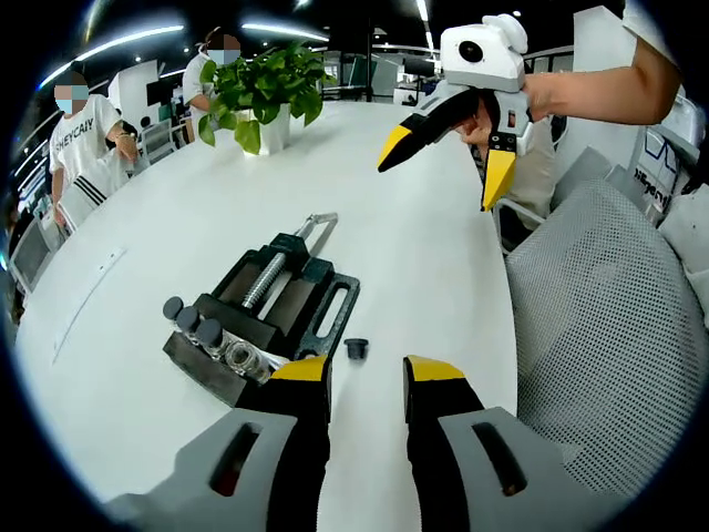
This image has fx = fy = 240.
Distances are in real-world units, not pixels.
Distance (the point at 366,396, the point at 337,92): 1.847 meters.
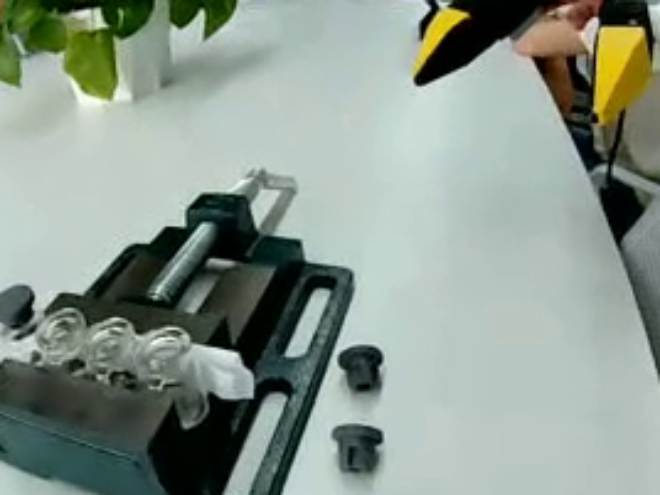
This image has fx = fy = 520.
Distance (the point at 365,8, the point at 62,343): 1.366 meters.
